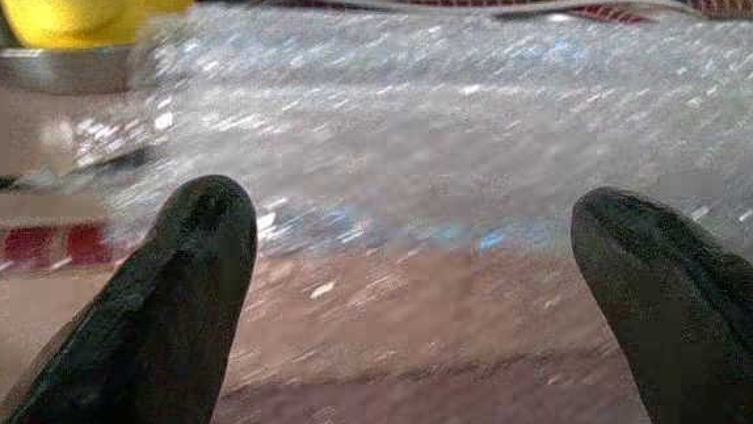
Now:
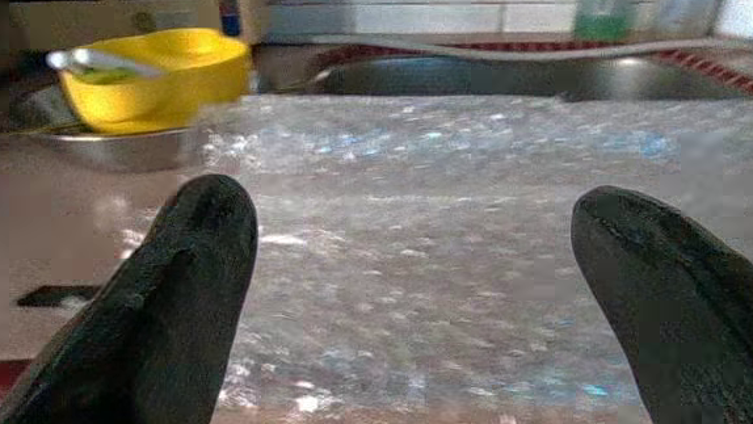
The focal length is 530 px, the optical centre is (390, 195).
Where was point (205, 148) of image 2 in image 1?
[156, 55]
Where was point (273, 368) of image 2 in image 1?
hidden
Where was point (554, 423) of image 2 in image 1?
[480, 252]
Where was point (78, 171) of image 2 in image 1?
[20, 95]
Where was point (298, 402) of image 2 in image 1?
hidden
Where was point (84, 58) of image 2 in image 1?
out of view
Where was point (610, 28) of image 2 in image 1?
out of view
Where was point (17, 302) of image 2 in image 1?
out of view
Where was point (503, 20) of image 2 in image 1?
out of view
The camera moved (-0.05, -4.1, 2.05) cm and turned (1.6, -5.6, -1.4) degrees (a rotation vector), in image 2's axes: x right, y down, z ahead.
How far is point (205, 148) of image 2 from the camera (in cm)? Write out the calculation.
Match in image 1: (156, 55)
Lens distortion: small
Corrected for the turn = (156, 55) rotated by (-1.6, 5.6, 1.4) degrees = (220, 71)
Disparity in y = 71 - 148 = -77 px
Pixels from centre = 71 - 195 = -124 px
Depth = (focal length · move down - pixels from centre · move ahead) / disparity = (530 · (-4.1) - (-124) · 2.05) / (-77) = (-2173 - (-254.2)) / (-77) = -1918.8 / (-77) = 24.9 cm
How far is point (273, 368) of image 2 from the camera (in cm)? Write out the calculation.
Match in image 1: hidden, so can't triangulate
Depth by eye ≈ 15.5 cm
